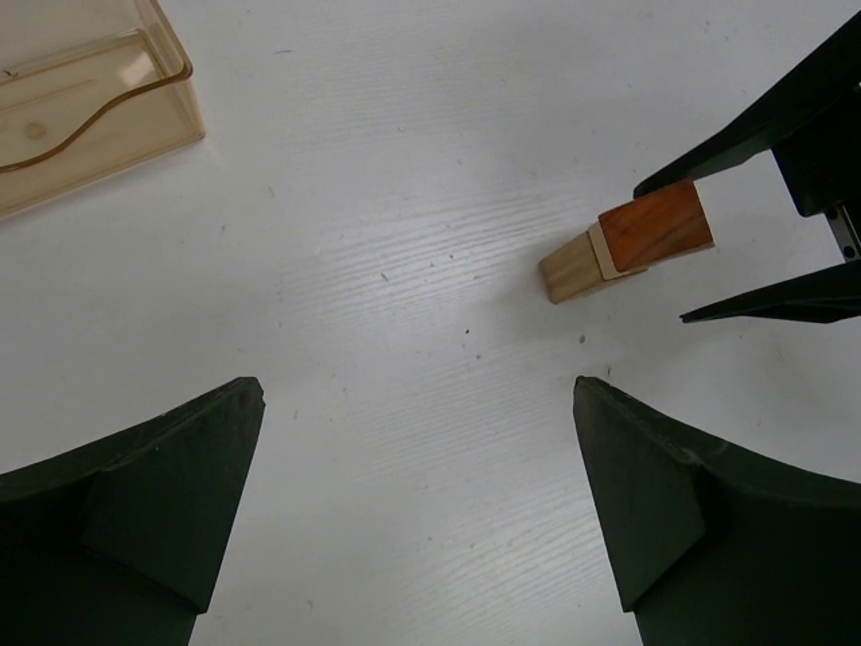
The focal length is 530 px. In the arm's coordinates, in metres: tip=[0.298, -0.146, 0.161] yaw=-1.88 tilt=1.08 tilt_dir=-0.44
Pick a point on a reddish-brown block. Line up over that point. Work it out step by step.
Reddish-brown block: pixel (655, 226)
Spot straight below the gripper: (358, 406)
Gap right in the image: about 0.122 m
Gap up in the image: about 0.078 m
Image right, in the arm's axes = (cos(yaw), sin(yaw)) = (cos(-1.88), sin(-1.88)) = (-0.304, -0.953)
Image up, in the arm's axes = (-sin(yaw), cos(yaw)) = (0.953, -0.304)
Move = gap right * image right + gap up * image up = 0.122 * (-0.304, -0.953) + 0.078 * (0.953, -0.304) = (0.037, -0.140) m
Target = tip + move = (0.298, -0.146) + (0.037, -0.140) = (0.335, -0.286) m
Length of the move = sqrt(0.037^2 + (-0.140)^2) = 0.145 m
Lined up before moving (within 0.02 m)? 0.145 >= 0.02, so no
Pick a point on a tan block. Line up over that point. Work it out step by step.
Tan block: pixel (571, 267)
Spot straight below the gripper: (358, 406)
Gap right in the image: about 0.115 m
Gap up in the image: about 0.078 m
Image right, in the arm's axes = (cos(yaw), sin(yaw)) = (cos(-1.88), sin(-1.88)) = (-0.304, -0.953)
Image up, in the arm's axes = (-sin(yaw), cos(yaw)) = (0.953, -0.304)
Move = gap right * image right + gap up * image up = 0.115 * (-0.304, -0.953) + 0.078 * (0.953, -0.304) = (0.039, -0.133) m
Target = tip + move = (0.298, -0.146) + (0.039, -0.133) = (0.337, -0.279) m
Length of the move = sqrt(0.039^2 + (-0.133)^2) = 0.139 m
Lined up before moving (within 0.02 m)? 0.139 >= 0.02, so no
